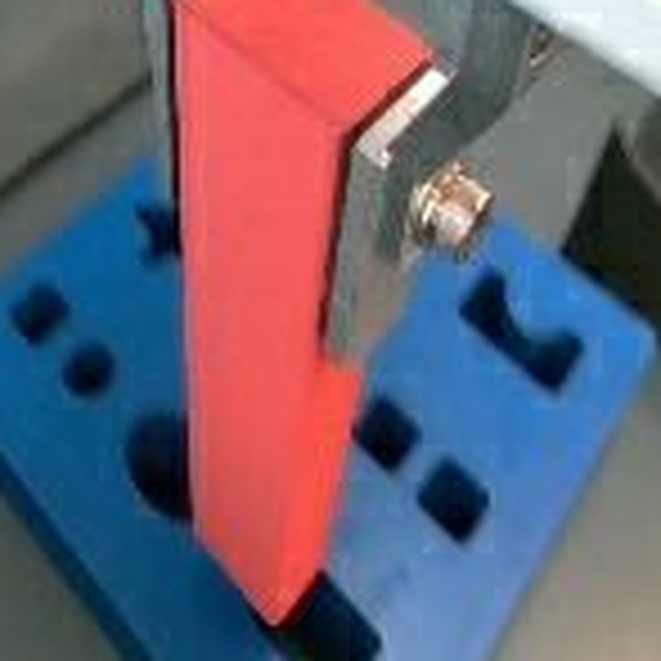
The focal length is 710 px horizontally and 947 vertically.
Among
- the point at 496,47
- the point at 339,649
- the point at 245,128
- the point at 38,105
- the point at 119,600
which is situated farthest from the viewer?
the point at 38,105

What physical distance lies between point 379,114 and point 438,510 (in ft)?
0.675

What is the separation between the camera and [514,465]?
28.9 cm

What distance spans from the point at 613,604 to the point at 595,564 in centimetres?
1.5

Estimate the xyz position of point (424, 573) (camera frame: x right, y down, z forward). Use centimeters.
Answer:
(3.4, 6.6, 26.0)

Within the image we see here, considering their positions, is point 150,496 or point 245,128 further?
point 150,496

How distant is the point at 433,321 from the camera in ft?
1.046

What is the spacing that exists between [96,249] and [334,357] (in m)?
0.203

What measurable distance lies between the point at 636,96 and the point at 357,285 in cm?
43.8

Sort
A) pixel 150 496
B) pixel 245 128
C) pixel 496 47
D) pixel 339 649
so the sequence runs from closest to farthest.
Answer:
pixel 496 47
pixel 245 128
pixel 339 649
pixel 150 496

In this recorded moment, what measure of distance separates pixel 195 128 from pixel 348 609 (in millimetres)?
160

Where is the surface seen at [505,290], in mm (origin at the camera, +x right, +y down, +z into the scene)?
(78, -13, 334)

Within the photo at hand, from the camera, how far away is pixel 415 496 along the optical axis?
11.10 inches

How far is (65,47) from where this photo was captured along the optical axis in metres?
0.408

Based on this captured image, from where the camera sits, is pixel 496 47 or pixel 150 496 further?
pixel 150 496

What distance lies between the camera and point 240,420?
177 mm

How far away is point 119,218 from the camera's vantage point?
32.4 centimetres

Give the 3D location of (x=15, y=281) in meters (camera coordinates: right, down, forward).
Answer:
(-0.140, -0.017, 0.298)

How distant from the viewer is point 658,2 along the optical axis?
73mm

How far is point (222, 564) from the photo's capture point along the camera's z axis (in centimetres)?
23.0

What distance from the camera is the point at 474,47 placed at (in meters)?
0.107

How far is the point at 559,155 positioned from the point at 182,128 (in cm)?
37.1
